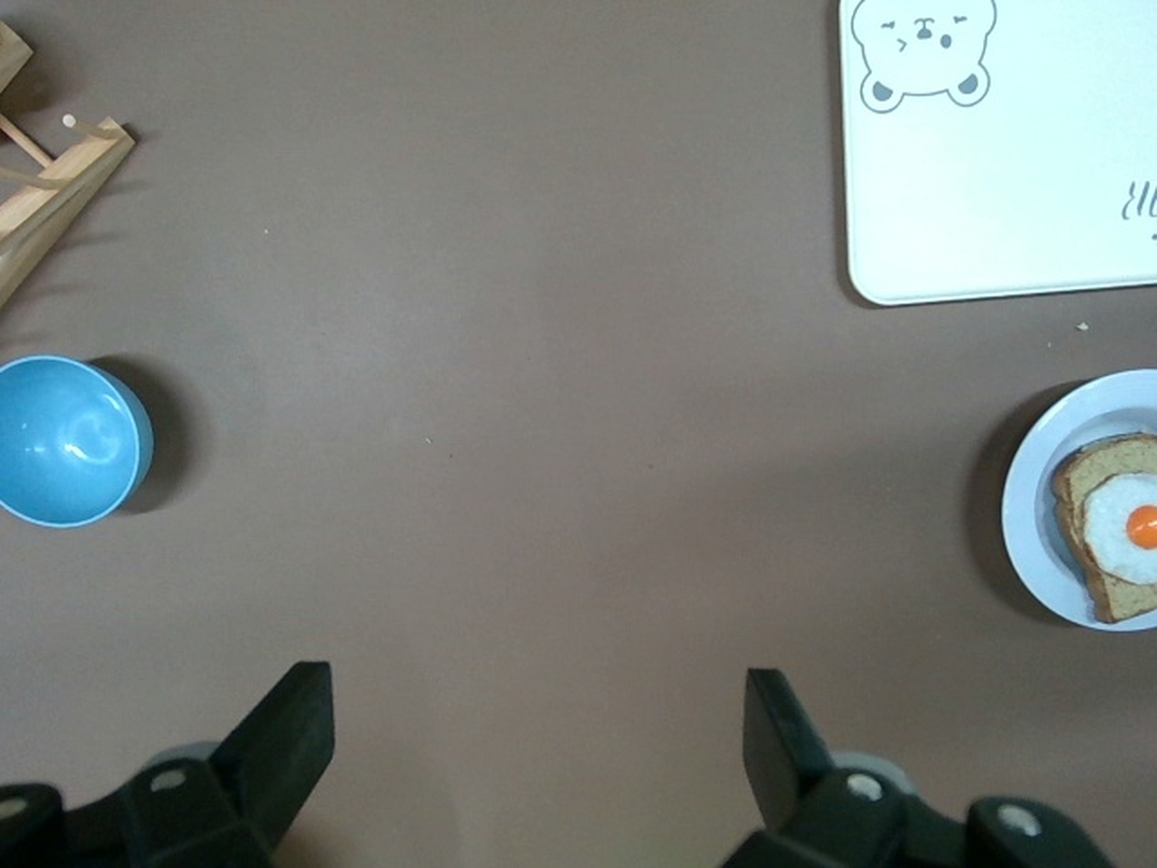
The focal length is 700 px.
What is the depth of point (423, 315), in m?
0.58
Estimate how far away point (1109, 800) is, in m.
0.64
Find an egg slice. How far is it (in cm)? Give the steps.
Position in the image: (1123, 505)
Endpoints: (1119, 474), (1119, 575)
Size in the image = 575 - 474 = 101 px
True size ~ 8.3 cm
Depth = focal length * true size / size in the image = 700 * 8.3 / 101 = 57.5 cm
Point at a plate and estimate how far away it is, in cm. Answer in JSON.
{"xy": [1114, 405], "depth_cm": 56.7}
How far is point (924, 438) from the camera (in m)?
0.60
